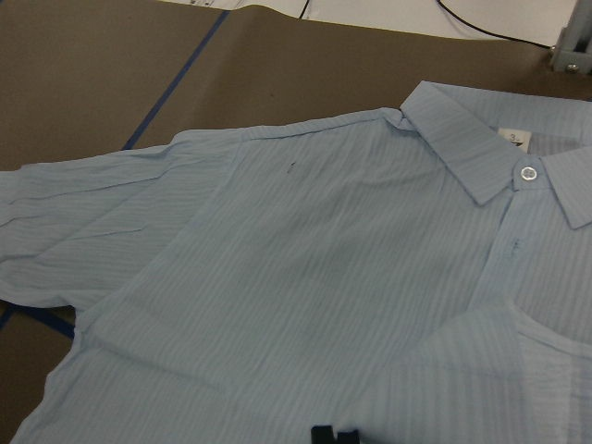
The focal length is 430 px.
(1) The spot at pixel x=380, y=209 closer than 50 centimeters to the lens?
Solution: yes
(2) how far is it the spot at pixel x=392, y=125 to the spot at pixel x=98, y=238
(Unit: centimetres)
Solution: Estimated: 29.1 centimeters.
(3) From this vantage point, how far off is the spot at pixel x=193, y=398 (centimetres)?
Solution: Depth: 30.5 centimeters.
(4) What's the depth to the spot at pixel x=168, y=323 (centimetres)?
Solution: I'd estimate 33.9 centimeters.
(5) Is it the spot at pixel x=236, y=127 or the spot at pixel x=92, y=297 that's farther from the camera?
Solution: The spot at pixel x=236, y=127 is further.
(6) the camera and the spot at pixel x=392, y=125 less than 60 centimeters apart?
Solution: yes
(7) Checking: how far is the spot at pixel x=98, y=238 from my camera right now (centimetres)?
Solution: The camera is 39.5 centimeters from the spot at pixel x=98, y=238.
